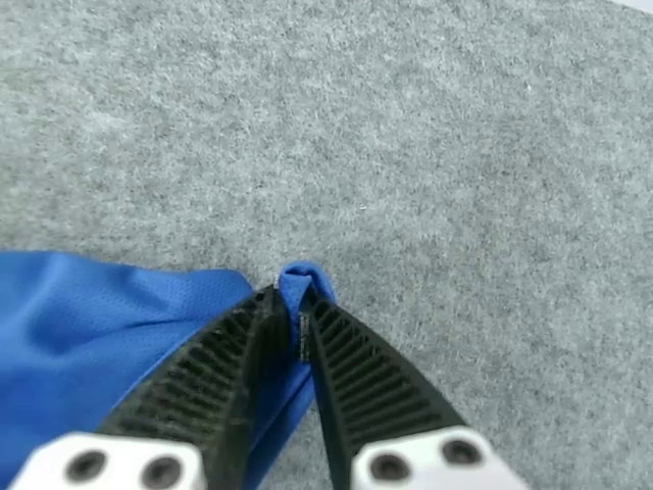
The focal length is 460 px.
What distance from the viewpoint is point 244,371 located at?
0.099 meters

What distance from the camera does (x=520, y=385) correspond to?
0.178 meters

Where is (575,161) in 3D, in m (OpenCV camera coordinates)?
(0.111, -0.034, 0.204)

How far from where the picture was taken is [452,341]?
0.176 metres

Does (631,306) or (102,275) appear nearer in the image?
(102,275)

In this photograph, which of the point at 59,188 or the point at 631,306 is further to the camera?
the point at 631,306

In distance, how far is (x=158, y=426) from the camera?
82 millimetres

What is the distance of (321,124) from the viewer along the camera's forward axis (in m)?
0.180

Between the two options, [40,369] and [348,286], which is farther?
[348,286]

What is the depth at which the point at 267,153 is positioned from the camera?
173 millimetres

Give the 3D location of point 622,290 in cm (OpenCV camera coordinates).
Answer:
(12.7, 2.2, 19.7)

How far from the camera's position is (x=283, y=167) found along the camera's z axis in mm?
173

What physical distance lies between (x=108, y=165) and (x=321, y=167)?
0.075 meters

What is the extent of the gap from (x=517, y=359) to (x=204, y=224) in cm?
12.9

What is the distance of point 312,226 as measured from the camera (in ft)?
0.563

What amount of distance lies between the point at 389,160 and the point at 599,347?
0.375 ft

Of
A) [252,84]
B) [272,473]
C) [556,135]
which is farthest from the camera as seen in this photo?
[556,135]

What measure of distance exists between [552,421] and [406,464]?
0.133m

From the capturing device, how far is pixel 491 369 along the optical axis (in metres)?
0.177

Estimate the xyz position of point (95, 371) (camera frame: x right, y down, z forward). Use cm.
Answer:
(-6.3, 3.7, 12.9)

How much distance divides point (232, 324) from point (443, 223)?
4.03 inches

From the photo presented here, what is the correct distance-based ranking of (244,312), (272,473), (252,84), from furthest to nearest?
(252,84), (272,473), (244,312)

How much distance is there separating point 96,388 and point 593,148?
0.216m
